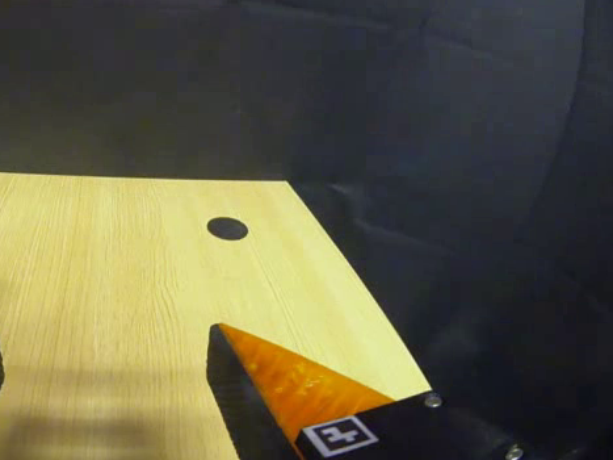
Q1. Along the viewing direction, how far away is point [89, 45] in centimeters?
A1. Its depth is about 39.8 cm.

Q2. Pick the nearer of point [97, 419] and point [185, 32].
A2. The nearer one is point [97, 419].

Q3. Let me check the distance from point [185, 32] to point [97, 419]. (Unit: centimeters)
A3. My estimate is 45.9 cm.

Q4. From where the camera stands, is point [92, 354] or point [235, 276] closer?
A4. Point [92, 354] is in front.

